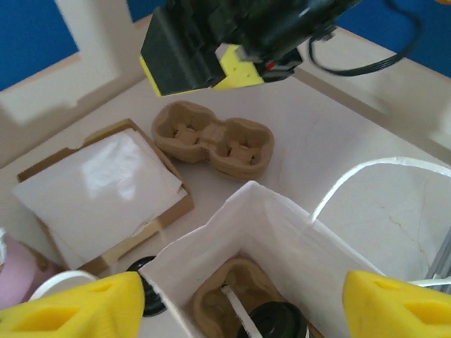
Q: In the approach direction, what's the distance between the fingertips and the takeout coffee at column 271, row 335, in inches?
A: 5.5 in.
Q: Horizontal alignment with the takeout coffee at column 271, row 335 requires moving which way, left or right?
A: Right.
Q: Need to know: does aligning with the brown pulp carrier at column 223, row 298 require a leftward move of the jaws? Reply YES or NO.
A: YES.
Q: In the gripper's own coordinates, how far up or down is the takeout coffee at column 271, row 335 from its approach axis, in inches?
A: 8.5 in down.
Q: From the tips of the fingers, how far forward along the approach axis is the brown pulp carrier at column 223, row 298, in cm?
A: 22.7 cm.
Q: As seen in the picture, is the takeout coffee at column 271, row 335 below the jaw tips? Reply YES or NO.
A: YES.
